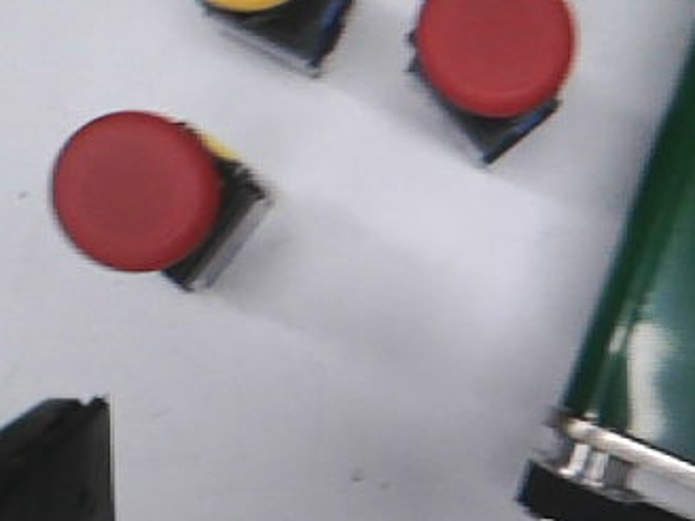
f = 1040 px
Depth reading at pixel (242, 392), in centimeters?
31.5 cm

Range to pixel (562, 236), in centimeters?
31.1 cm

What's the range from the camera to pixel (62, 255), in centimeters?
32.2 cm

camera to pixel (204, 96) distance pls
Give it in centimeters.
32.2 cm

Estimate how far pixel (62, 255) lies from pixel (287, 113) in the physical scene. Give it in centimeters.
8.0 cm

